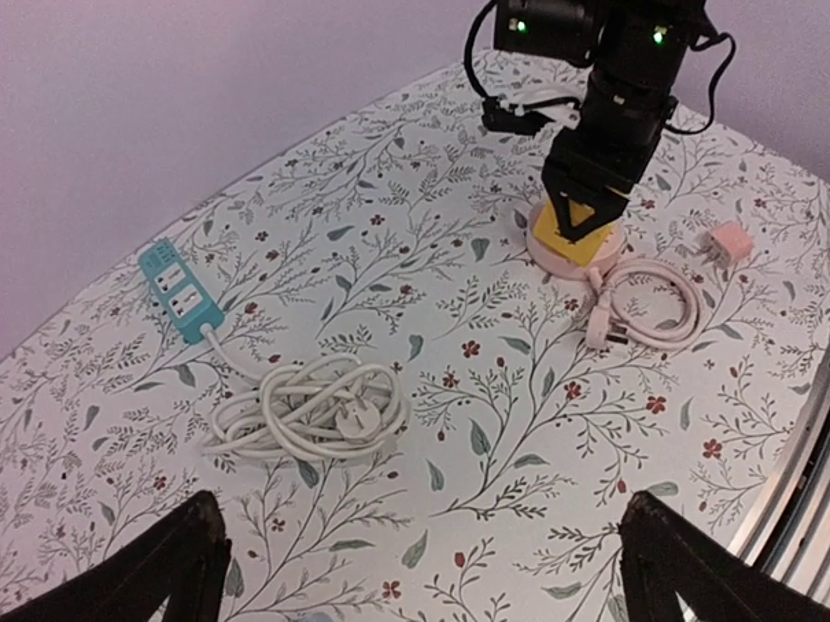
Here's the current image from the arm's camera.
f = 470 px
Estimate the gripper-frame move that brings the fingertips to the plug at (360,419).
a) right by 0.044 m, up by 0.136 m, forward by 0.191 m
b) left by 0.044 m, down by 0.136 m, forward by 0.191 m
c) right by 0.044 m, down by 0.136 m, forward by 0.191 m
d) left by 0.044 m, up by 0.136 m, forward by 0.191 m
b

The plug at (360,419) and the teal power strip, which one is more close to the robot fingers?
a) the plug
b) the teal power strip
a

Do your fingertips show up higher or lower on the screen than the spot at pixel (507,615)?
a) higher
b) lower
a

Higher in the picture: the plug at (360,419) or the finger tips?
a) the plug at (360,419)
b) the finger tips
a

